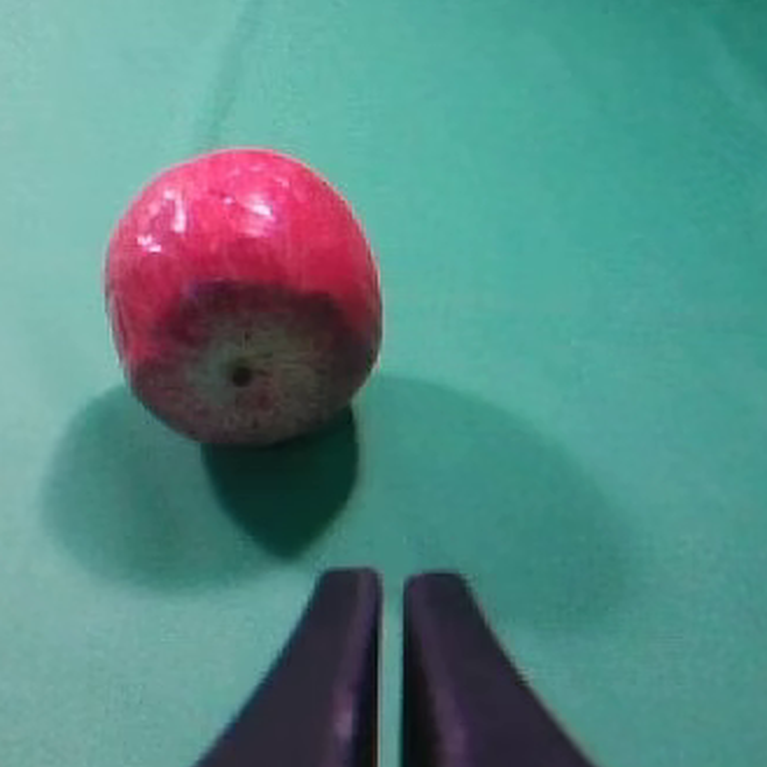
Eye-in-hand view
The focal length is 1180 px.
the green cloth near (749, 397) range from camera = 37 cm.
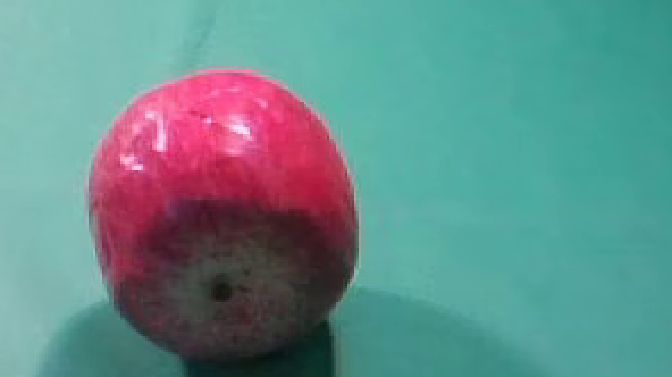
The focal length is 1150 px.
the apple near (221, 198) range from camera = 30 cm.
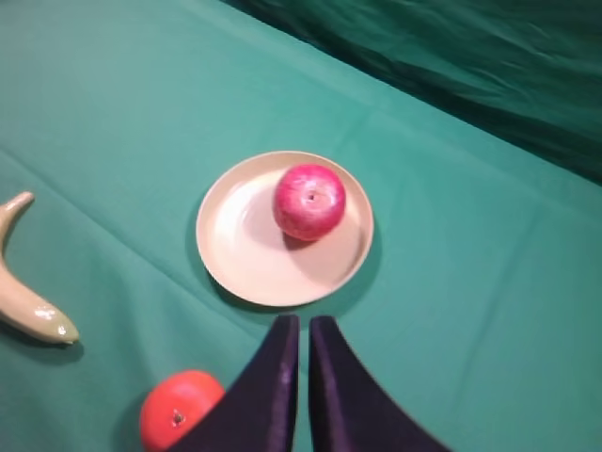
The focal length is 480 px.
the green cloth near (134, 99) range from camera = 61 cm.
